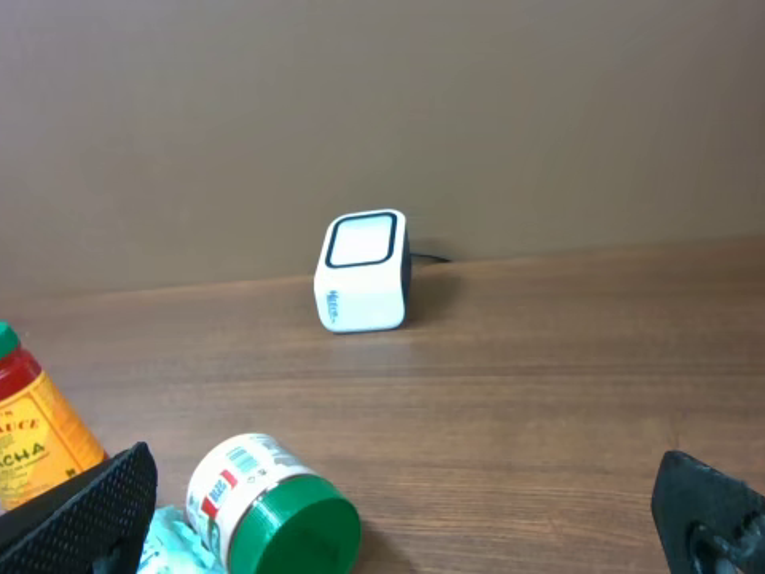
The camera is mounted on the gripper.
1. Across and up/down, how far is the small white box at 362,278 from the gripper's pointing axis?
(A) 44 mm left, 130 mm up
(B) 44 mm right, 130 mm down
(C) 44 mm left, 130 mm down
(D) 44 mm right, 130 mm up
(C) 44 mm left, 130 mm down
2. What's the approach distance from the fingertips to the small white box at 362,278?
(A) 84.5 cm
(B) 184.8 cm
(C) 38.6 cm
(C) 38.6 cm
